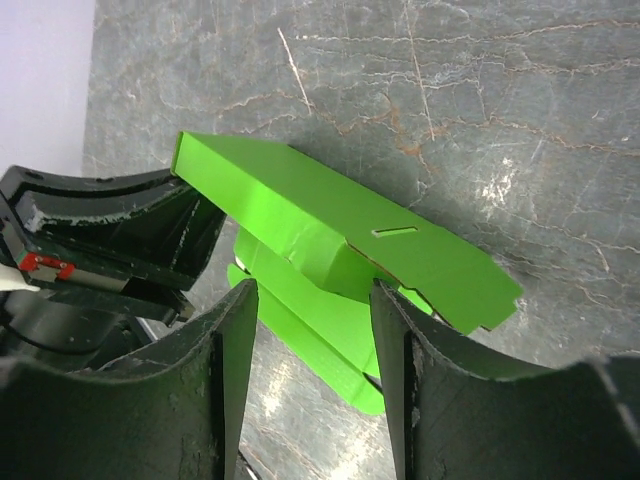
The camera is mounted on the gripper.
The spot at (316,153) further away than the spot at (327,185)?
Yes.
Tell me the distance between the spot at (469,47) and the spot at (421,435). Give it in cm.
About 17.6 cm.
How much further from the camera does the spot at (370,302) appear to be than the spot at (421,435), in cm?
About 7.0 cm.
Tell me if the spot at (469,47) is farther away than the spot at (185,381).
Yes.
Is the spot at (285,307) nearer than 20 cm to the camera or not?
No.
